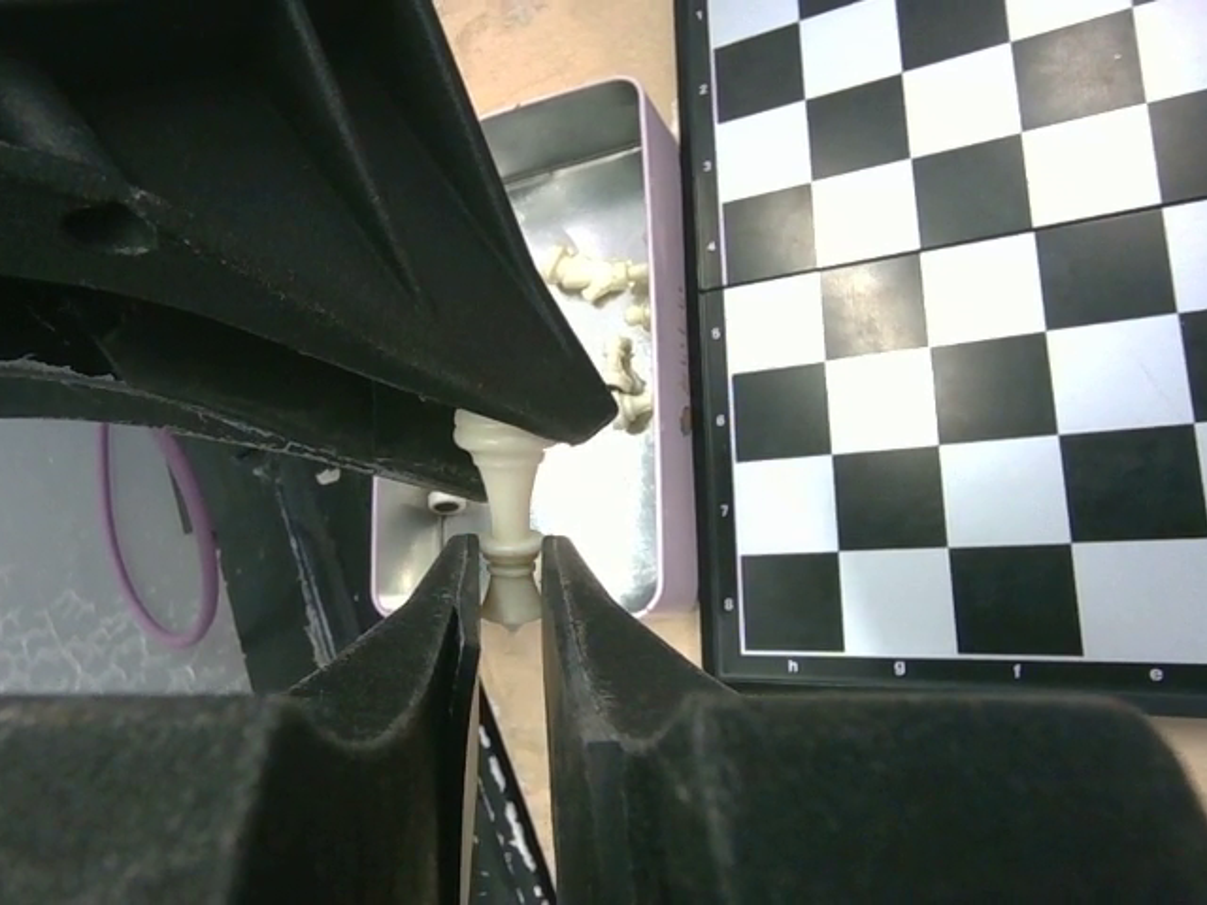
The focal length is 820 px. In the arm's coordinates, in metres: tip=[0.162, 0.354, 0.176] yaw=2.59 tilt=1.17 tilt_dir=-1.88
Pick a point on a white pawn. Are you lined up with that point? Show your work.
White pawn: at (508, 451)
Spot straight below the gripper: (732, 591)
Error right in the image ≈ 0.007 m, ignoring height (the point only appears left of the landing spot because of the viewpoint)
Error up in the image ≈ 0.014 m
Image right, in the arm's axes = (cos(yaw), sin(yaw)) = (cos(2.59), sin(2.59)) = (-0.852, 0.524)
Image up, in the arm's axes = (-sin(yaw), cos(yaw)) = (-0.524, -0.852)
Move = error right · image right + error up · image up = 0.007 · (-0.852, 0.524) + 0.014 · (-0.524, -0.852) = (-0.013, -0.008) m
Goal = tip + move = (0.162, 0.354) + (-0.013, -0.008) = (0.149, 0.346) m
Length of the move = √((-0.013)² + (-0.008)²) = 0.015 m
Lined up (within 0.02 m)? 0.015 < 0.02, so yes
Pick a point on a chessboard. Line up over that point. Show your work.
Chessboard: at (996, 227)
Spot straight below the gripper: (732, 591)
Error right in the image ≈ 0.090 m
Error up in the image ≈ 0.108 m
Image right, in the arm's axes = (cos(yaw), sin(yaw)) = (cos(2.59), sin(2.59)) = (-0.852, 0.524)
Image up, in the arm's axes = (-sin(yaw), cos(yaw)) = (-0.524, -0.852)
Move = error right · image right + error up · image up = 0.090 · (-0.852, 0.524) + 0.108 · (-0.524, -0.852) = (-0.133, -0.045) m
Goal = tip + move = (0.162, 0.354) + (-0.133, -0.045) = (0.029, 0.309) m
Length of the move = √((-0.133)² + (-0.045)²) = 0.140 m
Lined up before the move (within 0.02 m)? 0.140 ≥ 0.02, so no
